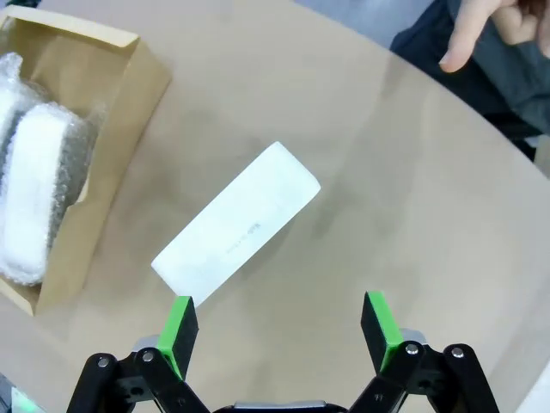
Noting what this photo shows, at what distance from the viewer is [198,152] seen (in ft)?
0.916

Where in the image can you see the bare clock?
(237, 224)

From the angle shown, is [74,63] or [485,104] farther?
[485,104]

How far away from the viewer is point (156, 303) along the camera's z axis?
0.943 ft

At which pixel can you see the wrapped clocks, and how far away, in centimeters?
(33, 171), 19.7 centimeters

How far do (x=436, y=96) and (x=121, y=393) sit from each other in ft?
1.141

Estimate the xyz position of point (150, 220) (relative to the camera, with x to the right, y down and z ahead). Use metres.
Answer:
(-0.118, 0.008, 0.282)

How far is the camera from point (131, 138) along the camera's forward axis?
257 mm

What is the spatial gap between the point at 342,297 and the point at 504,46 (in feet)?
1.241

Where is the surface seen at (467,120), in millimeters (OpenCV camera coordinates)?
(209, -99, 283)

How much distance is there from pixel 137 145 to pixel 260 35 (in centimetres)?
16.1

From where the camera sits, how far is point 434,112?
0.282 meters

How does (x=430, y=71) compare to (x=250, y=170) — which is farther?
(x=430, y=71)

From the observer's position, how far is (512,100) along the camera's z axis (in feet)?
1.137

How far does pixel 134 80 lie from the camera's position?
0.208 metres

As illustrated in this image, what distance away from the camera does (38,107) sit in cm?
20.0

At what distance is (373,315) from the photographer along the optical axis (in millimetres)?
118

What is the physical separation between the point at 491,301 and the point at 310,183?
0.277 m
